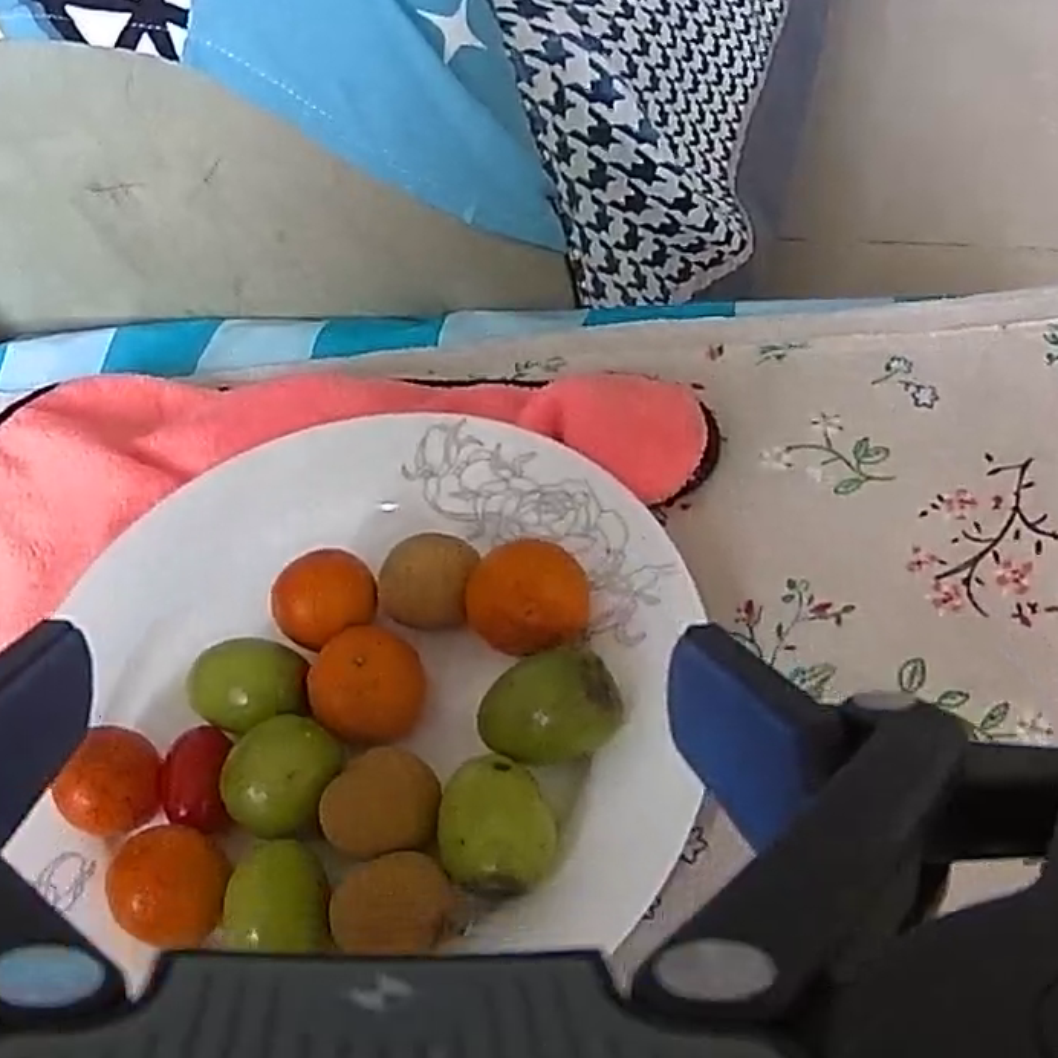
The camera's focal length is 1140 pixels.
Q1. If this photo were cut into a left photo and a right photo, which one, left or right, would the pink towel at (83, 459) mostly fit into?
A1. Left

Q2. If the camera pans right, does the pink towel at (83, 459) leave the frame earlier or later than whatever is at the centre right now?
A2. Earlier

